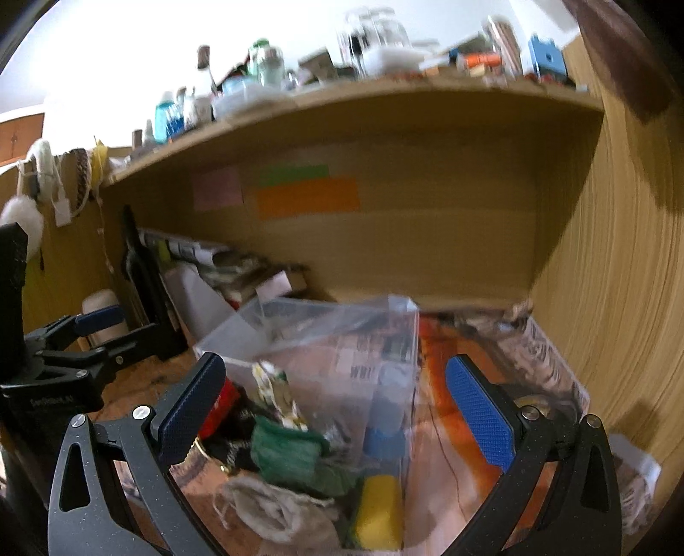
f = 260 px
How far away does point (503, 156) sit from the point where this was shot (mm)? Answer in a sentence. Seen from the camera, point (503, 156) lies at a depth of 326 millimeters.
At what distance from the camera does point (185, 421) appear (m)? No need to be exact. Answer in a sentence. From the viewpoint of this photo, point (185, 421) is 0.07 meters away.
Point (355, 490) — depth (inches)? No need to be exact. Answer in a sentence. Point (355, 490) is at a depth of 7 inches.
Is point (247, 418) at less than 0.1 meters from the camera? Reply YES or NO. NO
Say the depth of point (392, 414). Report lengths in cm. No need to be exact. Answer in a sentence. The z-distance from the camera to point (392, 414) is 24 centimeters.
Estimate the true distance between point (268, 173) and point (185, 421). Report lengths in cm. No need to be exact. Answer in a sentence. The 3D distance between point (268, 173) and point (185, 421) comes to 47 centimeters.
